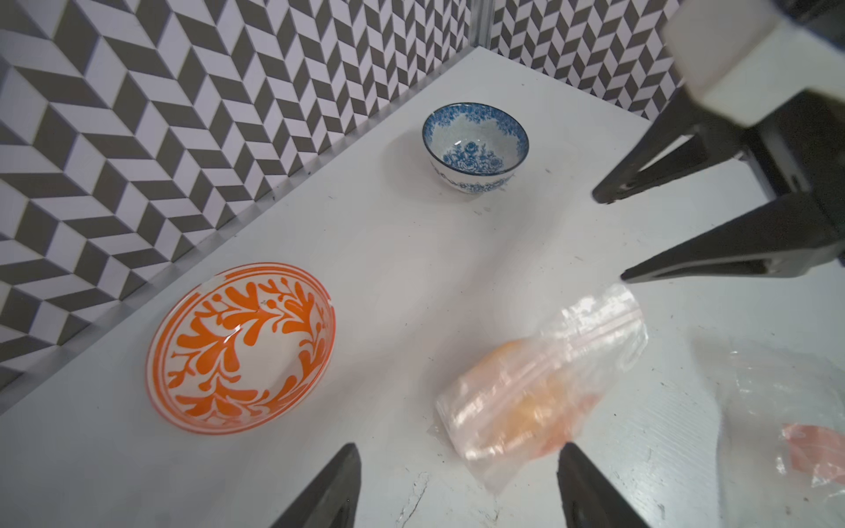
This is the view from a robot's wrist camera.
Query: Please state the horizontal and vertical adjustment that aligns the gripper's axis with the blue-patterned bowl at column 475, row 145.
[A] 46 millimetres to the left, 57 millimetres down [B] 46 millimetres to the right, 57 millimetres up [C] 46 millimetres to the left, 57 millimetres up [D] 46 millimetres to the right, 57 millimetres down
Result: B
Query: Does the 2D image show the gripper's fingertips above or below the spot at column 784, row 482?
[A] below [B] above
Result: B
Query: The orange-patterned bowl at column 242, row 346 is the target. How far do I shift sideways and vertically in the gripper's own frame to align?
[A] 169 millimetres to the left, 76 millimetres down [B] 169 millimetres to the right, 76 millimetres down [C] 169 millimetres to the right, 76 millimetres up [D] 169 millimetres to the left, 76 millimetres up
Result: A
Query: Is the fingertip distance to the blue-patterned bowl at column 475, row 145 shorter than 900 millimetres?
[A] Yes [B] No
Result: A
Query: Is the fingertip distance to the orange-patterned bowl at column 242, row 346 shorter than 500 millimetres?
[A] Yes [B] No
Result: A
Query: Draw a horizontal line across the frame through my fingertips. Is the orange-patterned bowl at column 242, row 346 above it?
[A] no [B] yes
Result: B
